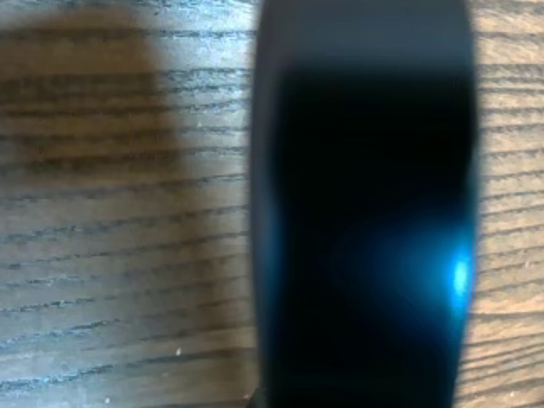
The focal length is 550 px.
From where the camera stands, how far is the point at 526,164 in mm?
190

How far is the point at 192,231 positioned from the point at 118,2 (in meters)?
0.056

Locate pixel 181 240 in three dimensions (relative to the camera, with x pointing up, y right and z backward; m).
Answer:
(-0.009, -0.022, -0.141)

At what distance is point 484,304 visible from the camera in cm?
19.6

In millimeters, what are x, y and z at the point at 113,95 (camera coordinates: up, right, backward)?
(24, -35, -127)

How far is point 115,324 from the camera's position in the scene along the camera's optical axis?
138 millimetres

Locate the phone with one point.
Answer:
[361,196]

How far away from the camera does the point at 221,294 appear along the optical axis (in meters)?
0.149

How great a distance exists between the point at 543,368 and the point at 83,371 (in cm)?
18.2

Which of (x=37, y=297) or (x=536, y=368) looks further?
(x=536, y=368)

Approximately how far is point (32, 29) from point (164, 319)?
7.3 centimetres

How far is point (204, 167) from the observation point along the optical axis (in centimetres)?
13.9

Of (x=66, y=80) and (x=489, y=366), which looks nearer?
(x=66, y=80)

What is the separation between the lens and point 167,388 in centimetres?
14.8

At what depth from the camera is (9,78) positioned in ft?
0.385

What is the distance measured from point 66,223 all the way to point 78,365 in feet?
0.113

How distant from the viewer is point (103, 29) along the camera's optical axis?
12.2 centimetres

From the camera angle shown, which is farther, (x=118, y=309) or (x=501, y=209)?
(x=501, y=209)
